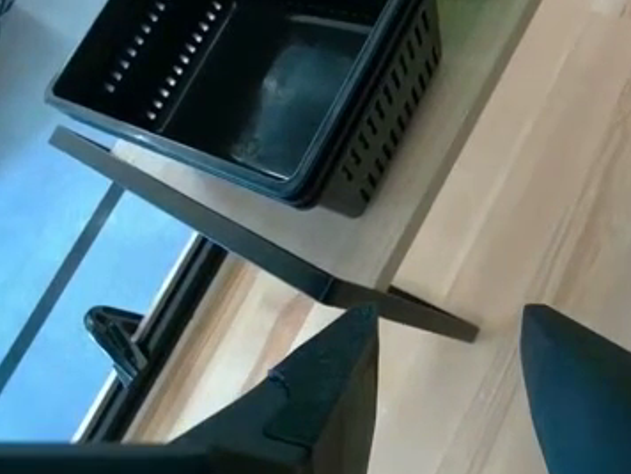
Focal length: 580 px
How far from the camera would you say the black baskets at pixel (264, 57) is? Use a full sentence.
The range from the camera to the black baskets at pixel (264, 57) is 0.300 metres.
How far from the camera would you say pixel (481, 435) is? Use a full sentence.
The range from the camera to pixel (481, 435) is 0.336 metres.
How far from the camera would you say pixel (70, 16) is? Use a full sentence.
The range from the camera to pixel (70, 16) is 2.522 metres.
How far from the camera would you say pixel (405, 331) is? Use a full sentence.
The range from the camera to pixel (405, 331) is 0.384 metres.
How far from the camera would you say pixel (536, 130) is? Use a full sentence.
The range from the camera to pixel (536, 130) is 0.380 metres.
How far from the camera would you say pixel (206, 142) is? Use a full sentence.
The range from the camera to pixel (206, 142) is 0.303 metres.
